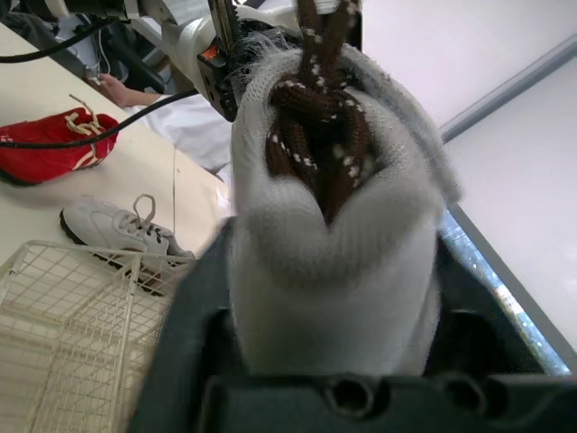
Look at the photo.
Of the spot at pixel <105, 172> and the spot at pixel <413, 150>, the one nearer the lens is the spot at pixel <413, 150>.
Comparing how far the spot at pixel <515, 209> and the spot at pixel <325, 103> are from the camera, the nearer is the spot at pixel <325, 103>.
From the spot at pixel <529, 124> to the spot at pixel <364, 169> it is 1.268 meters.
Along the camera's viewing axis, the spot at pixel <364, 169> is 0.064 meters out.
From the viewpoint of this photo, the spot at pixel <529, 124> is 1.070 meters away.
